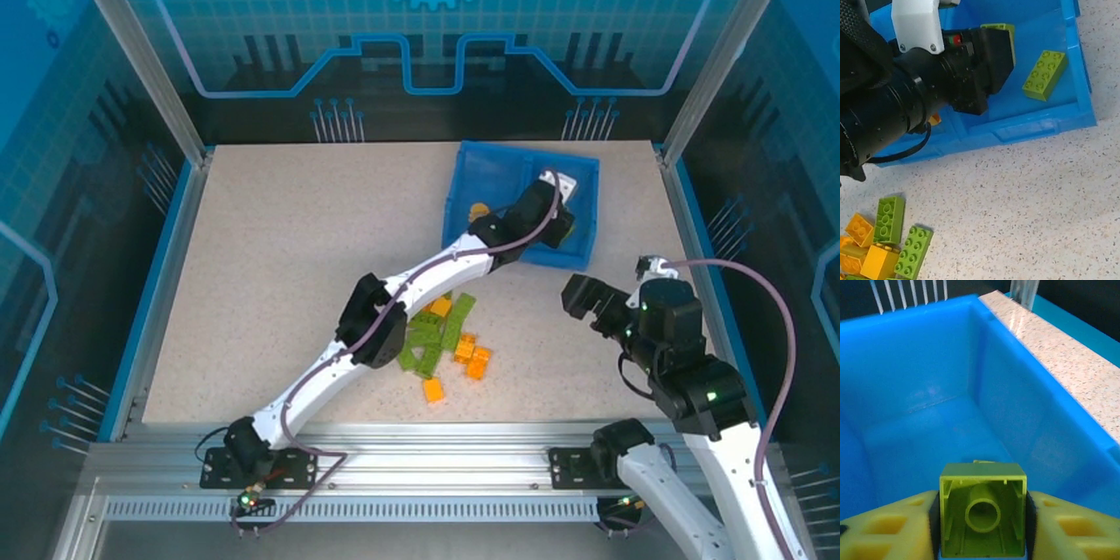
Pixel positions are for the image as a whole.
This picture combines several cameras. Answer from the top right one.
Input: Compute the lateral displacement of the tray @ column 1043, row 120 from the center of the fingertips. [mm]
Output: 82 mm to the right
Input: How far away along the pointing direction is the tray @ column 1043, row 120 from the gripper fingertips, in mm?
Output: about 252 mm
